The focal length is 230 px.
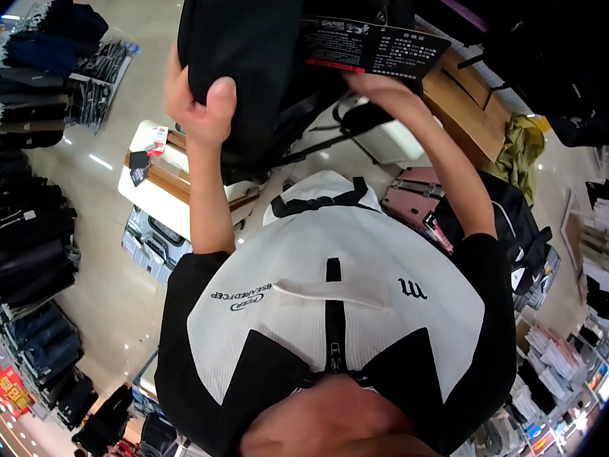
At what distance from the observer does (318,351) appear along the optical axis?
0.549 ft

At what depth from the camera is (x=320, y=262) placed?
0.894 ft

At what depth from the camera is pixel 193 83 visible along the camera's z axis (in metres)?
0.130

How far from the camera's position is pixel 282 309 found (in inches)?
8.33

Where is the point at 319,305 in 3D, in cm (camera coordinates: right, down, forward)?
(1.4, 7.0, 20.6)

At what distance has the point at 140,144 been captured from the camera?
666 millimetres

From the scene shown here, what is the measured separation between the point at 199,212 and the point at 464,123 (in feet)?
3.697

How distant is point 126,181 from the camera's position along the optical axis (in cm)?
71.8

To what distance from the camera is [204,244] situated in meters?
0.332

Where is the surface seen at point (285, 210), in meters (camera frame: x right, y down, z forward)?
(-0.036, -0.033, 0.430)

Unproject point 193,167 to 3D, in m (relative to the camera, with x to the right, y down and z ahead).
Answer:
(-0.125, -0.071, 0.240)

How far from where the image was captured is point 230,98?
0.463 ft

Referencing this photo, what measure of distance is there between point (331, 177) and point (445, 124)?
721 mm

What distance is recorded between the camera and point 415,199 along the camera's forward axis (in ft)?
3.311
